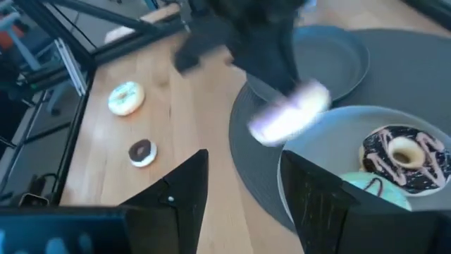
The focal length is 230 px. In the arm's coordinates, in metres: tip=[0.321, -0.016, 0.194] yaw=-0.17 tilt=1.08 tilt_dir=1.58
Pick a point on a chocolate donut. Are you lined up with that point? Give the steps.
Chocolate donut: at (404, 155)
Spot straight below the gripper: (293, 252)
Gap right in the picture ≈ 0.138 m
Gap up in the picture ≈ 0.079 m
Picture right, in the arm's axes = (cos(yaw), sin(yaw)) = (cos(-0.17), sin(-0.17)) = (0.986, -0.169)
Picture up, in the arm's axes = (-sin(yaw), cos(yaw)) = (0.169, 0.986)
Move = gap right × picture right + gap up × picture up = 0.138 × (0.986, -0.169) + 0.079 × (0.169, 0.986) = (0.149, 0.055) m
Goal = tip + move = (0.321, -0.016) + (0.149, 0.055) = (0.470, 0.039) m
Length of the move = √(0.149² + 0.055²) = 0.159 m
Lined up (within 0.02 m)? 0.159 ≥ 0.02, so no
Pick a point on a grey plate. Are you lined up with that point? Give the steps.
Grey plate: at (332, 55)
Spot straight below the gripper: (293, 252)
Gap right in the picture ≈ 0.123 m
Gap up in the picture ≈ 0.293 m
Picture right, in the arm's axes = (cos(yaw), sin(yaw)) = (cos(-0.17), sin(-0.17)) = (0.986, -0.169)
Picture up, in the arm's axes = (-sin(yaw), cos(yaw)) = (0.169, 0.986)
Move = gap right × picture right + gap up × picture up = 0.123 × (0.986, -0.169) + 0.293 × (0.169, 0.986) = (0.171, 0.268) m
Goal = tip + move = (0.321, -0.016) + (0.171, 0.268) = (0.492, 0.252) m
Length of the move = √(0.171² + 0.268²) = 0.318 m
Lined up (within 0.02 m)? 0.318 ≥ 0.02, so no
